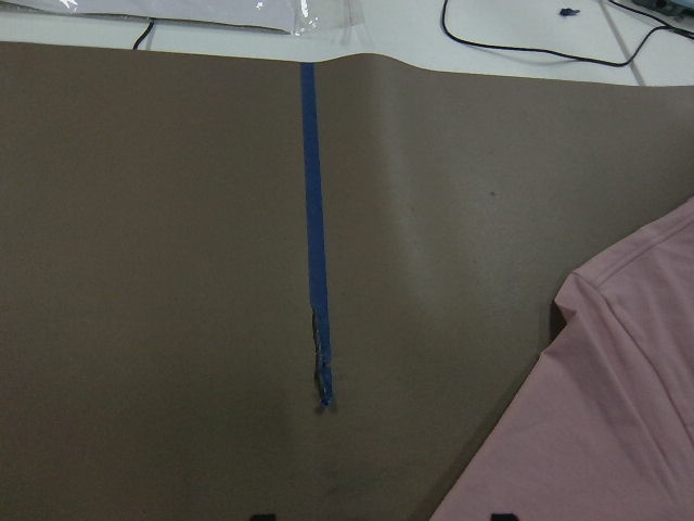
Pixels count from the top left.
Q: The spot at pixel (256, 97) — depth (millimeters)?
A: 350 millimeters
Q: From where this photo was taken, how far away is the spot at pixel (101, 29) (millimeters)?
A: 507 millimeters
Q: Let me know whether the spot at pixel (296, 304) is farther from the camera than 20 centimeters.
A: yes
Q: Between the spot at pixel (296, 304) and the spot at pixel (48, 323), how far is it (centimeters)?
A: 12.6 centimeters
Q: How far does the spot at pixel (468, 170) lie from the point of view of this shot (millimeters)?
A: 345 millimeters
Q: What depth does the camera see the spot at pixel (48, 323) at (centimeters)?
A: 25.5 centimeters
